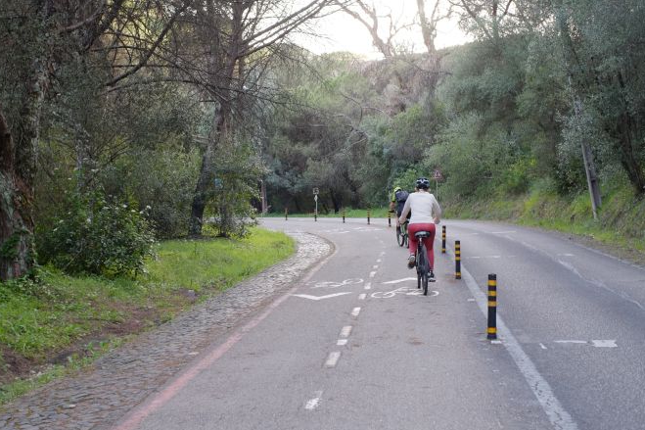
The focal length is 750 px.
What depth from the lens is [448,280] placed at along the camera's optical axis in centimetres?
1588

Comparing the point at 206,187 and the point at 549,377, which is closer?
the point at 549,377

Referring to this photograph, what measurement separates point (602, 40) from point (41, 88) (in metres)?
15.8

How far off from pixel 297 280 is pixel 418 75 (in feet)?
130

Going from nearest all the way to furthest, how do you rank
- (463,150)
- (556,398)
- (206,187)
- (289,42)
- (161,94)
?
(556,398) < (161,94) < (289,42) < (206,187) < (463,150)

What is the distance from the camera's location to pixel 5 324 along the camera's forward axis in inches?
381

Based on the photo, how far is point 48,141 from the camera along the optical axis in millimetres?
14501

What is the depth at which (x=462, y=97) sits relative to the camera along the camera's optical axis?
138 ft

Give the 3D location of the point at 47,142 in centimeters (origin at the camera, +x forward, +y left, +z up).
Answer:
(1445, 538, 141)

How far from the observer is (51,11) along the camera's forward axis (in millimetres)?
12005

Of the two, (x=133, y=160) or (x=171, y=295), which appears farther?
(x=133, y=160)

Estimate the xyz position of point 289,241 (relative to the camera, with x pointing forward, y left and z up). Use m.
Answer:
(29.77, 1.32, -1.04)

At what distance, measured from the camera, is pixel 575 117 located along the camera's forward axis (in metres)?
27.6

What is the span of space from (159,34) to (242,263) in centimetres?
717

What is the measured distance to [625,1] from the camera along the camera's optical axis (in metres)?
20.2

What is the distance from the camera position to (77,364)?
8960 mm

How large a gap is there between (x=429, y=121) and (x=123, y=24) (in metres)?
43.0

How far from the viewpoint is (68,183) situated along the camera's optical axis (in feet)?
51.4

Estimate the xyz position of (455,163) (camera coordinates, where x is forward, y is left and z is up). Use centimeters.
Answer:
(5057, -887, 348)

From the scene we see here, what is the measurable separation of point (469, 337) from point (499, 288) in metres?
5.06

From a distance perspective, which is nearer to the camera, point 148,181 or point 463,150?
point 148,181

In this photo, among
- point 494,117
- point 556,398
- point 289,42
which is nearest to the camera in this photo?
point 556,398

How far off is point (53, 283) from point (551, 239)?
1990 cm
